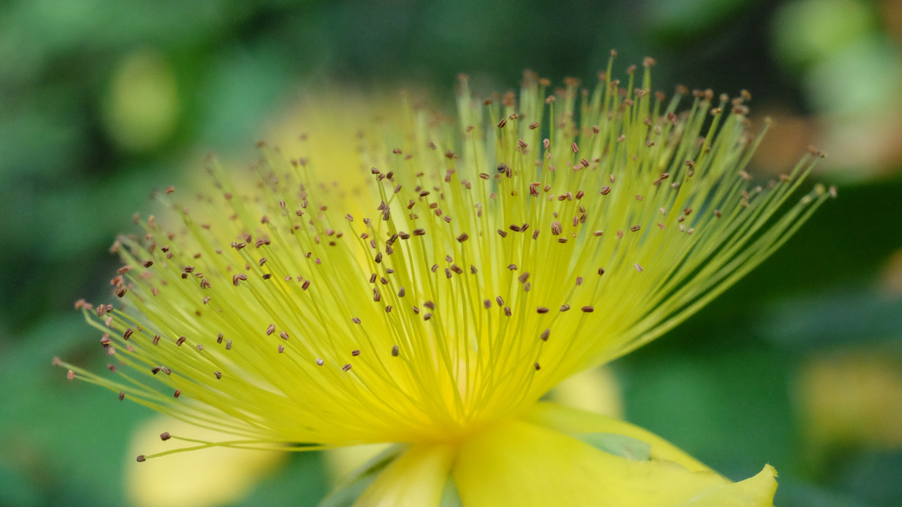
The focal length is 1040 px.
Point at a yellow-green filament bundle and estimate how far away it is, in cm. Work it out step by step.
Location: (444, 266)
Edge pixels: (70, 369), (817, 158)
Span in pixels = √((817 - 70)² + (369 - 158)²) = 776 px
True span ≈ 4.2 cm
Depth = focal length · true span / span in pixels = 1040 · 4.2 / 776 = 5.6 cm
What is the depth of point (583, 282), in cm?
5.7
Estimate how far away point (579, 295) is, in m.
0.06
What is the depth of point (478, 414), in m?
0.06
